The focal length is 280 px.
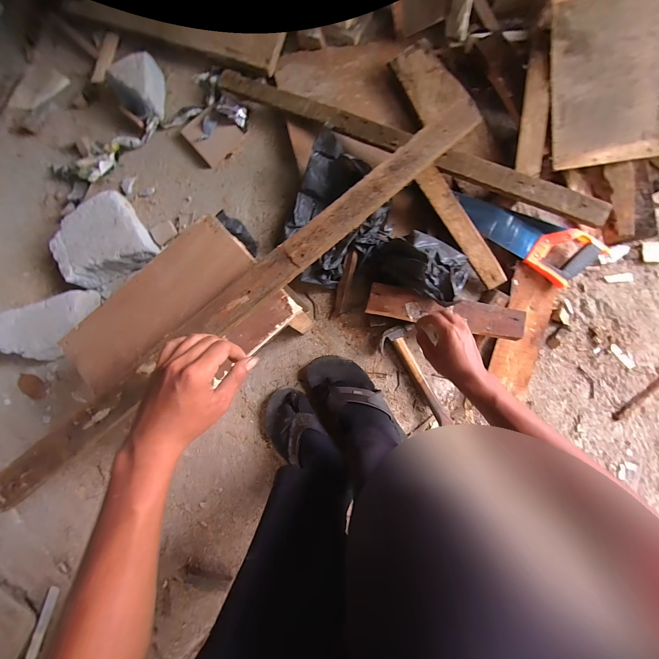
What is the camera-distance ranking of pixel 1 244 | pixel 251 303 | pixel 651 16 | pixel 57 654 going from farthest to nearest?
pixel 1 244 > pixel 651 16 > pixel 251 303 > pixel 57 654

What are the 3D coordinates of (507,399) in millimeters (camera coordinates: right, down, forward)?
(248, 97, 389)

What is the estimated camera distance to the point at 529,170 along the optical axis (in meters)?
0.581

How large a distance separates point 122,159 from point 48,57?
421 millimetres

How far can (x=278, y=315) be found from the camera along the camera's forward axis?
429mm

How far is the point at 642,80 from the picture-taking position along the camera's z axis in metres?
0.555

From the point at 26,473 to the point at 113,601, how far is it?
32.6cm

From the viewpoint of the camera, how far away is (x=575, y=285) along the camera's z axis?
64.0 cm

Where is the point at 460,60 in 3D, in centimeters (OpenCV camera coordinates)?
(31.0, -63.9, 66.3)

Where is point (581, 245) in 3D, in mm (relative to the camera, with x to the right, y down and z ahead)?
(543, -182, 602)

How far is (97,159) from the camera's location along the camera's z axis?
0.699 m

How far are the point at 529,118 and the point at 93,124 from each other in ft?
3.472

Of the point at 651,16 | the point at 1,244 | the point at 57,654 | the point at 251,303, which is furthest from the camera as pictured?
the point at 1,244

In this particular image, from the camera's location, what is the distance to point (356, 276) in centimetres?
64.2

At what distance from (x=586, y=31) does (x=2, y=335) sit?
1365 mm

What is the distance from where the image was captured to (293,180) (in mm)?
687

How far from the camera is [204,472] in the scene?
60.4 cm

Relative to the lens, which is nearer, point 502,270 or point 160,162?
point 502,270

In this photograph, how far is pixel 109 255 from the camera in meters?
0.625

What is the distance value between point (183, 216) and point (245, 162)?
20.7cm

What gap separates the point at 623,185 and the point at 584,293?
22.5cm

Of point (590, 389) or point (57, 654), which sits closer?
point (57, 654)
